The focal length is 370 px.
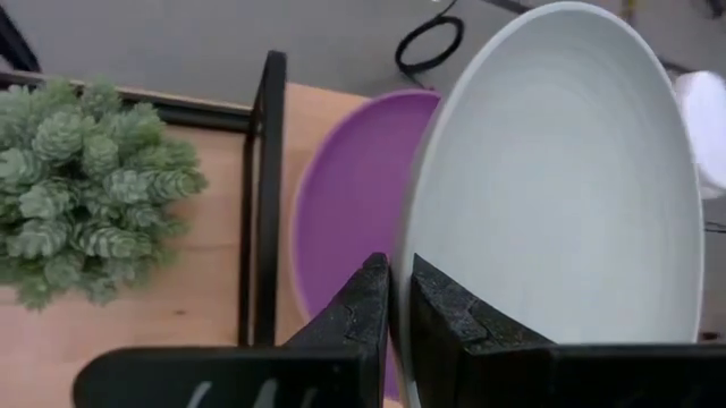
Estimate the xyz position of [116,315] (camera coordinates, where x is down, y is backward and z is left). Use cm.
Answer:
(9.1, -30.5, 21.0)

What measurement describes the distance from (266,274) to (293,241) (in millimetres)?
22

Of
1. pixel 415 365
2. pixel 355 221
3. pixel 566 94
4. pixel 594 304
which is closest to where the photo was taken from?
pixel 415 365

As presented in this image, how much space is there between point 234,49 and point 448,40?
815 millimetres

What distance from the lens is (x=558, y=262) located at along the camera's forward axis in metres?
0.17

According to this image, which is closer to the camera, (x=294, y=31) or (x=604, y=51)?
(x=604, y=51)

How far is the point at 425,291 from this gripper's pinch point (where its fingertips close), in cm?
3.1

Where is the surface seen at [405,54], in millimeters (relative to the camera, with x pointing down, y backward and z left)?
(-584, -1400, -151)

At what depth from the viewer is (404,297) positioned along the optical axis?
0.292 feet

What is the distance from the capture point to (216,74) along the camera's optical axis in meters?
1.19

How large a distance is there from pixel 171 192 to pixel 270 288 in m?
0.10

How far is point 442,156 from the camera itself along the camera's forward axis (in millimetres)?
122

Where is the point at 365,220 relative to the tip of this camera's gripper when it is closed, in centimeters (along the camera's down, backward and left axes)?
(-1.1, -12.1, 1.0)

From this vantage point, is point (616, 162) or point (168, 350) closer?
point (168, 350)

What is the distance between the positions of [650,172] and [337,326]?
0.20 m

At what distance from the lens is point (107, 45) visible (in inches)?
42.56

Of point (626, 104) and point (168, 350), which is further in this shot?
point (626, 104)

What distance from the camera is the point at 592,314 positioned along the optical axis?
175 millimetres

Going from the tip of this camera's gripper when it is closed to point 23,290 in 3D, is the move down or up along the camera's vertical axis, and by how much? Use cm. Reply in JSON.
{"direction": "down", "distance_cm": 2.9}

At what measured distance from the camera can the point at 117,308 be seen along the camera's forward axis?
0.31 metres

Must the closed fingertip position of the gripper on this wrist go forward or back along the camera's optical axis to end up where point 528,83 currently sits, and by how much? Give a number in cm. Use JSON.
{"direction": "forward", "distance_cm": 3.1}

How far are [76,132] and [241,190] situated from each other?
0.17 meters

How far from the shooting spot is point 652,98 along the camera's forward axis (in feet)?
0.55

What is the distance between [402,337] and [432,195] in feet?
0.16

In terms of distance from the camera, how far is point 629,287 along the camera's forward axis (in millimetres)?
183

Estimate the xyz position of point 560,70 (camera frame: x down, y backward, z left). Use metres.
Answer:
(-0.055, -0.147, -0.079)

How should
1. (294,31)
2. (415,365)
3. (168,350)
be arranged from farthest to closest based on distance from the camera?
(294,31), (415,365), (168,350)
